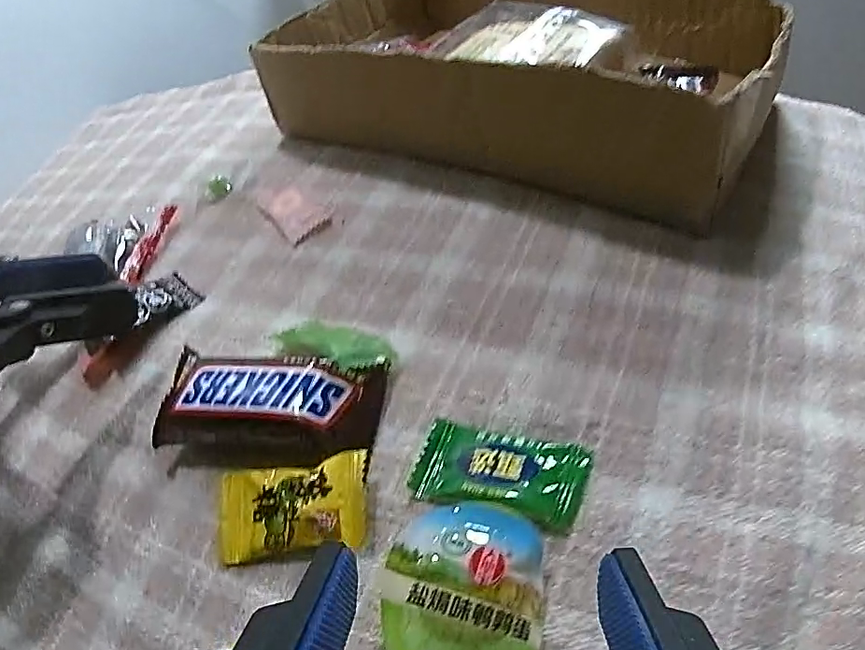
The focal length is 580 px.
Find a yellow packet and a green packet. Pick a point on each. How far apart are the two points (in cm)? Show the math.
Yellow packet: pixel (274, 511), depth ≈ 15.6 cm
Green packet: pixel (533, 476), depth ≈ 15.5 cm
Offset across the image ≈ 7.4 cm
Depth offset = 15.6 - 15.5 = 0.1 cm
Distance = sqrt(offset across the image^2 + depth offset^2) = sqrt(7.4^2 + 0.1^2) = 7.4 cm
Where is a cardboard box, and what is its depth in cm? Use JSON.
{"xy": [616, 138], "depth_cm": 19.0}
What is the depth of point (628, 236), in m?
0.21
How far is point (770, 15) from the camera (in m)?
0.23
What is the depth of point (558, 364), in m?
0.18
